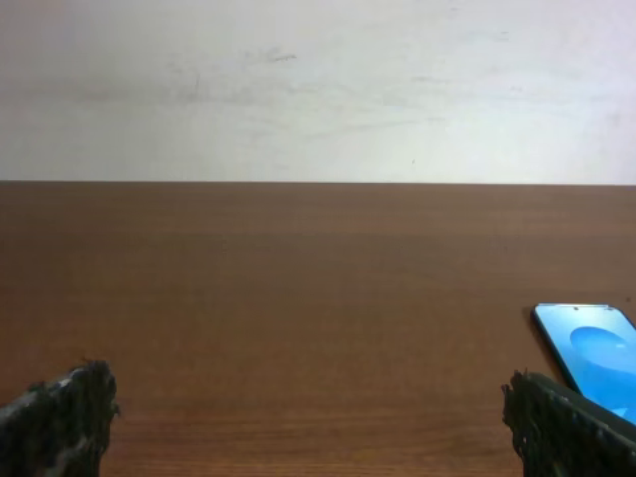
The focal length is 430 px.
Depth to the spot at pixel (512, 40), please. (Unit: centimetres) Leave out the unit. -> 53.0
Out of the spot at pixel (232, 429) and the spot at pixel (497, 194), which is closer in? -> spot at pixel (232, 429)
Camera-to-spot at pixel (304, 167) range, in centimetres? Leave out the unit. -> 61.8
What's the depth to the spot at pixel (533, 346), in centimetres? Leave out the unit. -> 34.1
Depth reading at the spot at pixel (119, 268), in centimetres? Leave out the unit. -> 43.5
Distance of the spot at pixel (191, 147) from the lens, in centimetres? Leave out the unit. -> 60.5
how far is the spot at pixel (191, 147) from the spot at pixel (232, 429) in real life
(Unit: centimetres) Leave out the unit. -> 43.2
